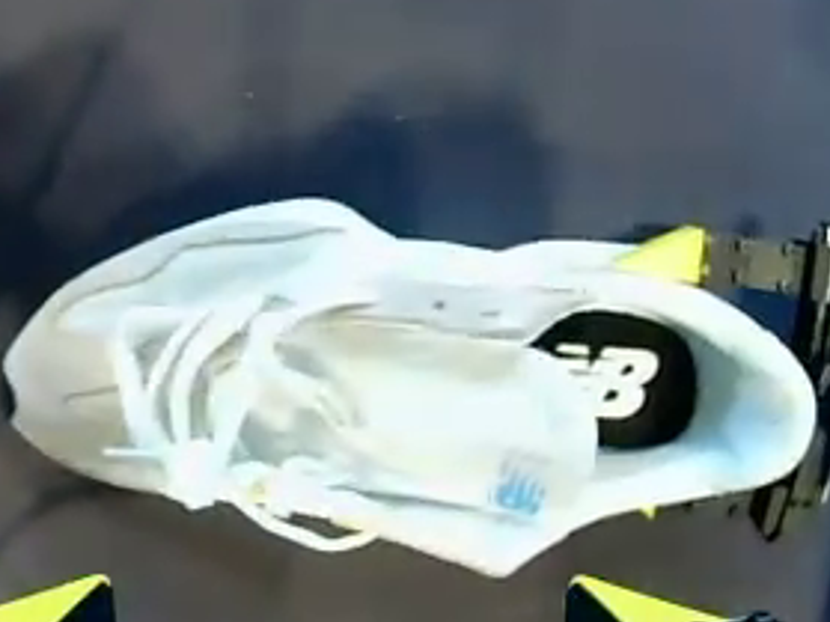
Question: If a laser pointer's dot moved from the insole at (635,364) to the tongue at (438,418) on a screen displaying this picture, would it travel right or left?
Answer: left

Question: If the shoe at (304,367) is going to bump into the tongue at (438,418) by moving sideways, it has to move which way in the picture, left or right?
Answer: right

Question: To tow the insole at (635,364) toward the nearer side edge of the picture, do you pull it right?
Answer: yes

